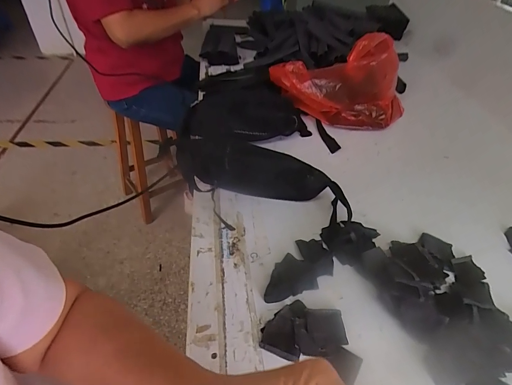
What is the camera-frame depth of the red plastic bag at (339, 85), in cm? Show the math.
Opposite edges: (270, 79), (397, 79)
Physical size across the line of sight ≈ 32.3 cm
Apparent size = 397 - 270 = 127 px
Focal length ≈ 320 px
Depth = focal length * physical size / apparent size = 320 * 32.3 / 127 = 81.4 cm
